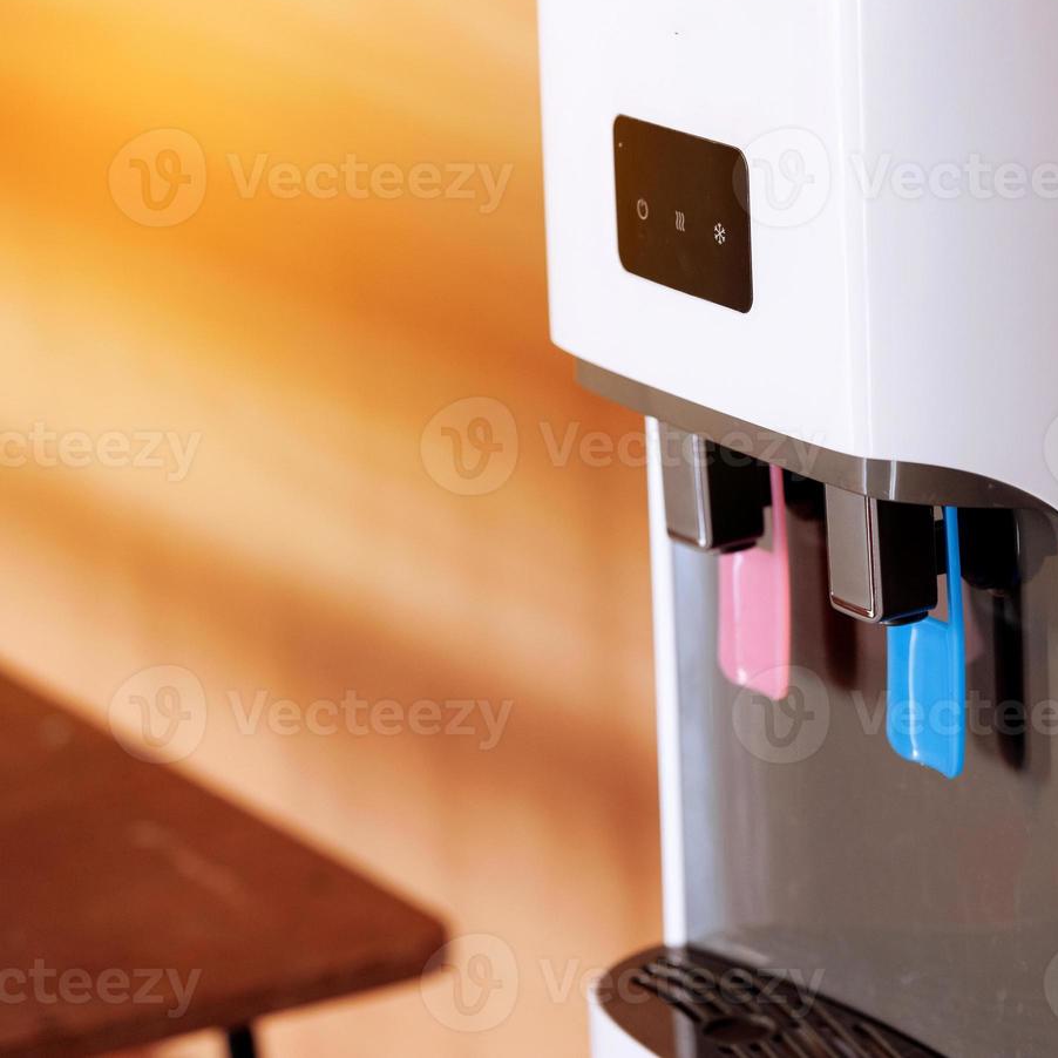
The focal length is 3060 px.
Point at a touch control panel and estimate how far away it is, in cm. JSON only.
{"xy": [683, 212], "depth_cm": 114.0}
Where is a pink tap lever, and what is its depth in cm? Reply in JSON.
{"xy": [758, 609], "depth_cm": 128.9}
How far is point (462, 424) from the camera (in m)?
1.67
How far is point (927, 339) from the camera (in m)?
1.05
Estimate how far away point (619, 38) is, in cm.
116.1
